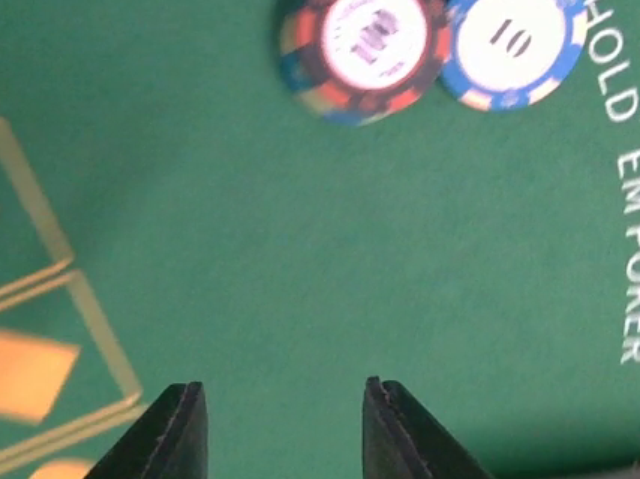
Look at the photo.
Input: For the tool to point directly at the blue-and-white chip @ [517, 14], does it move up or down in the camera picture?
[A] up
[B] down
Output: A
Input: Going 6cm along the direction the fingers point: short of the blue-and-white chip @ [517, 14] still?
[A] Yes
[B] No
Output: A
Input: Left or right: where is the blue-and-white chip @ [517, 14] relative to the jaws?
[A] left
[B] right
Output: B
